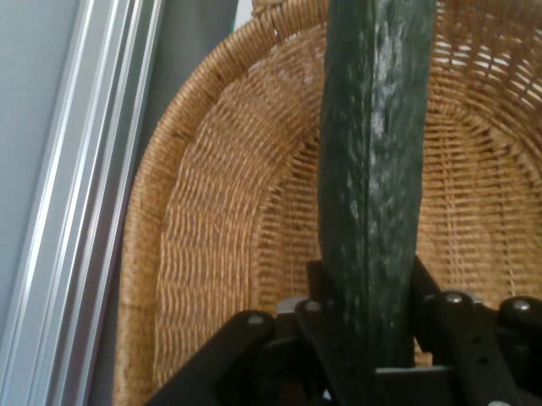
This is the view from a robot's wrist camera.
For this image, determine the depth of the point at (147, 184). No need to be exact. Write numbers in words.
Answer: Eleven inches.
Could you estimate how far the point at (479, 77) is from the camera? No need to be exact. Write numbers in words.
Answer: Eleven inches.
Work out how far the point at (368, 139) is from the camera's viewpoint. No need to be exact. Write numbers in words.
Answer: Six inches.
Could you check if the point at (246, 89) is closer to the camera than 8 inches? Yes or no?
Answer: No.
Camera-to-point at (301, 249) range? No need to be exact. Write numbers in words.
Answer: Twelve inches.
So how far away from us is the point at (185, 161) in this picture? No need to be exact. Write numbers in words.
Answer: Eleven inches.
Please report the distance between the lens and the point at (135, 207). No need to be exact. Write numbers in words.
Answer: Eleven inches.
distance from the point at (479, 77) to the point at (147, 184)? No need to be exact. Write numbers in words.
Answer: Seven inches.
